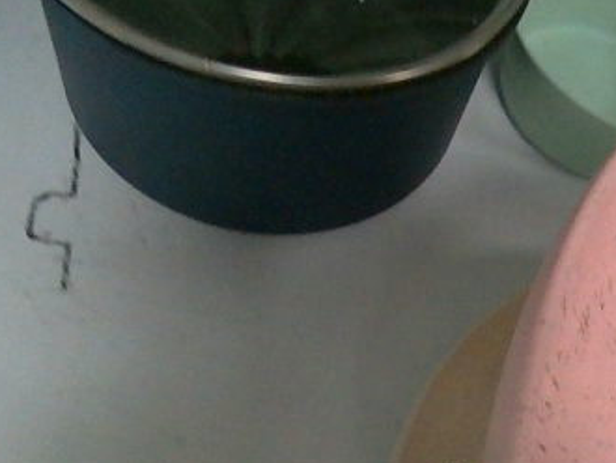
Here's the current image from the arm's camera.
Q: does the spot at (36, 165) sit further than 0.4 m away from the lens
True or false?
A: false
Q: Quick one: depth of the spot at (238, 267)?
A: 0.278 m
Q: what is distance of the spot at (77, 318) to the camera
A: 0.259 m
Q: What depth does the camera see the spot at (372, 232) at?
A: 0.294 m
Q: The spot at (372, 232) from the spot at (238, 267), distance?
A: 0.055 m
